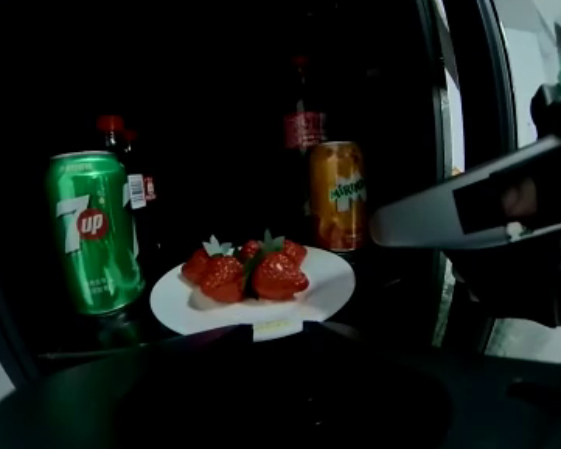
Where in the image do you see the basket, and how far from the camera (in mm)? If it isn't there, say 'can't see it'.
can't see it

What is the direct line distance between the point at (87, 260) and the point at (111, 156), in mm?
77 mm

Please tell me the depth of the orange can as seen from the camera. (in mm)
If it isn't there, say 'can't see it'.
235 mm

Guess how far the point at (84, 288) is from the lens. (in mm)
135 mm

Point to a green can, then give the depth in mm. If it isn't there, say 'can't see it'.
(94, 232), 135 mm

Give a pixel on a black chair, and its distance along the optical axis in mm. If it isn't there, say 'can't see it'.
can't see it

